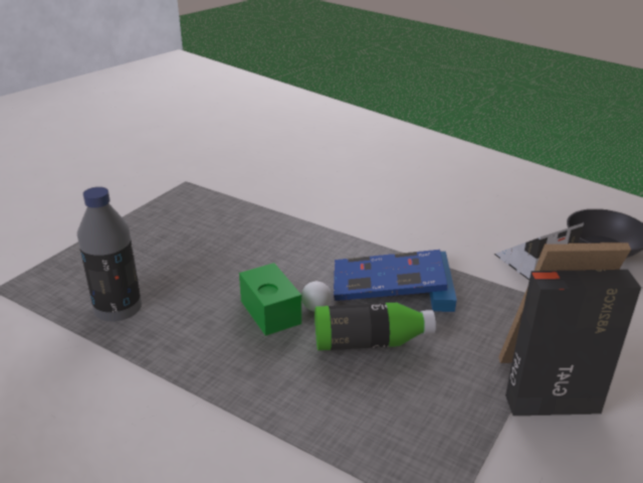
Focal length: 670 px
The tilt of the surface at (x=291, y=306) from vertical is 0 degrees.
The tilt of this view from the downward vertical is 58 degrees.
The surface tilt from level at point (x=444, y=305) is 89 degrees.
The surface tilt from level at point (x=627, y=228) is 55 degrees.
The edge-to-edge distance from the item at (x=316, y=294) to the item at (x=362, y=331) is 2.8 cm.
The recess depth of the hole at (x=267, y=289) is 0.5 cm.
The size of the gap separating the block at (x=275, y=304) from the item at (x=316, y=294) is 1.2 cm.
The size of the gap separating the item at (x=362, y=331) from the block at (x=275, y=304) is 2.2 cm.
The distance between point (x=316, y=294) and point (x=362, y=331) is 9.6 cm.
